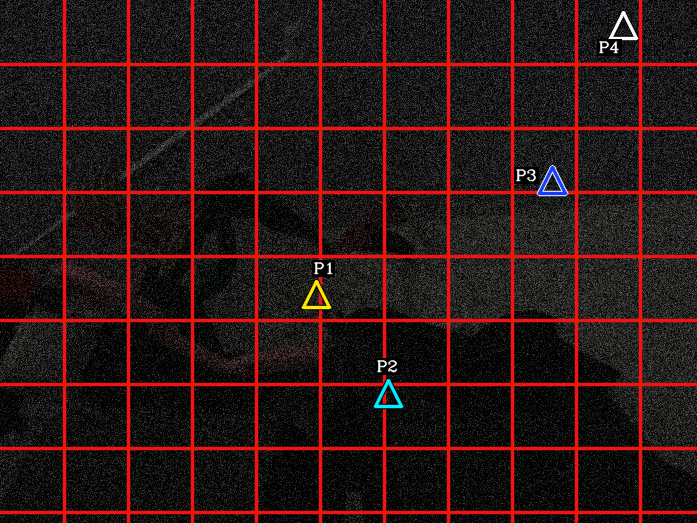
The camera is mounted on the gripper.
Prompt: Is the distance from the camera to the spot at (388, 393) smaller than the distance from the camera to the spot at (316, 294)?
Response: yes

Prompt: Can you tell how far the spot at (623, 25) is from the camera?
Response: 50.7cm

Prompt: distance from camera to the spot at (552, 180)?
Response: 72.4cm

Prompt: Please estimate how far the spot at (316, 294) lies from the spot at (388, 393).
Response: 69.6cm

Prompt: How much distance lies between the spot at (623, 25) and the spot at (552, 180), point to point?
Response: 25.9cm

